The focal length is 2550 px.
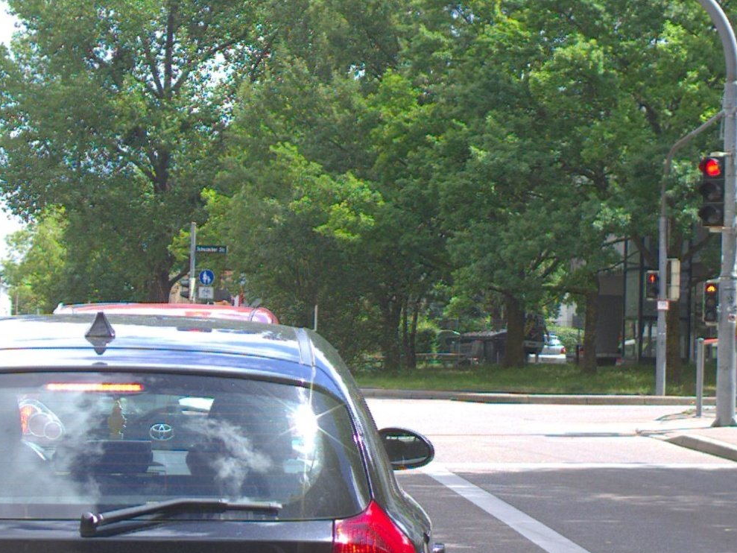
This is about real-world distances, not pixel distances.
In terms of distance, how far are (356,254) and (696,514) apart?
50.6 m

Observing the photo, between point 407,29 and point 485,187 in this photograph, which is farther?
point 407,29

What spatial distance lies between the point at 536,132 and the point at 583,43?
4106 mm

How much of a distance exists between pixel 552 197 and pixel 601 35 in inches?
366

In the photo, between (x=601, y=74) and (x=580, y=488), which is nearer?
(x=580, y=488)

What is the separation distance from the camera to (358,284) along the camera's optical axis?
6844 cm

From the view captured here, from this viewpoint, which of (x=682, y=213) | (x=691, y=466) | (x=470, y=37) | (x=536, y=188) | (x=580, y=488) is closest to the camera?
(x=580, y=488)

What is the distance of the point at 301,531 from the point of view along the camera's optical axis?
5.52m

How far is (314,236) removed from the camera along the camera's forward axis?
231ft

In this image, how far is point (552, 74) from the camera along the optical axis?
5952 cm

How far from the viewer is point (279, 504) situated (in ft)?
19.3

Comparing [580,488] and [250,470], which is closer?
[250,470]

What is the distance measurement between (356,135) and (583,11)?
564 inches

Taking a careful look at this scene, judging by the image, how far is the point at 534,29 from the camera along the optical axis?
6136cm

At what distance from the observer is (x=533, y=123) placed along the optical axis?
57982mm

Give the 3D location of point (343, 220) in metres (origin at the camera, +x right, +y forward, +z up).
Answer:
(-0.68, 69.83, 1.51)

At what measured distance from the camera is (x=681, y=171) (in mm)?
55421

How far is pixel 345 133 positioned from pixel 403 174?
303 cm

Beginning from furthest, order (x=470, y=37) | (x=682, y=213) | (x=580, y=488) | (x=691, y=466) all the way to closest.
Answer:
1. (x=470, y=37)
2. (x=682, y=213)
3. (x=691, y=466)
4. (x=580, y=488)

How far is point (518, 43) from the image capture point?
198 feet

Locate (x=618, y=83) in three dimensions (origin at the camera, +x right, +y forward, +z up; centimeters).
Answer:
(552, 5701, 425)

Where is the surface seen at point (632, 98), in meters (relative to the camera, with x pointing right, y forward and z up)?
(5.83, 56.96, 3.90)

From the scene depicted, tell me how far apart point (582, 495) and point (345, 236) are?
4739 centimetres
